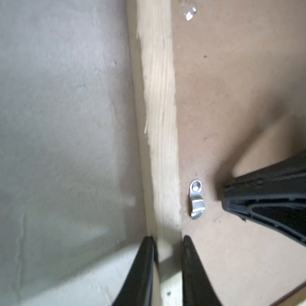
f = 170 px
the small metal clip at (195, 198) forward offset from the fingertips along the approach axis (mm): 23
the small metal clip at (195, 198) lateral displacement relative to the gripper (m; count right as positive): +0.020
